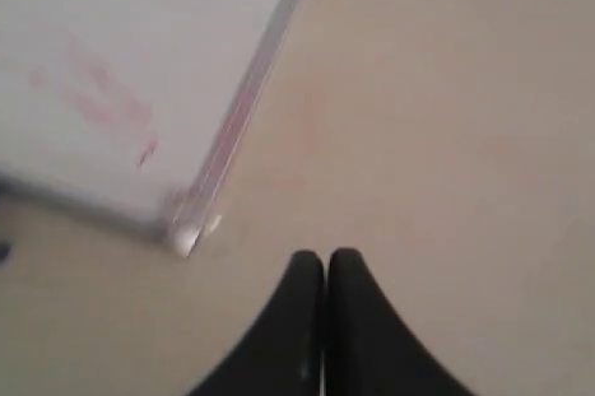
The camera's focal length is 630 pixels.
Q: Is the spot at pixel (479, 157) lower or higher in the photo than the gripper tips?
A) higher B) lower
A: A
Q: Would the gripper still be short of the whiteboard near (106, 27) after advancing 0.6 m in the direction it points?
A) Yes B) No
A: B
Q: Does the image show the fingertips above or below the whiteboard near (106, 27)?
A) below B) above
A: A
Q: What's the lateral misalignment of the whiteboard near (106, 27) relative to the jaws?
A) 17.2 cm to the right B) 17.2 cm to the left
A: B
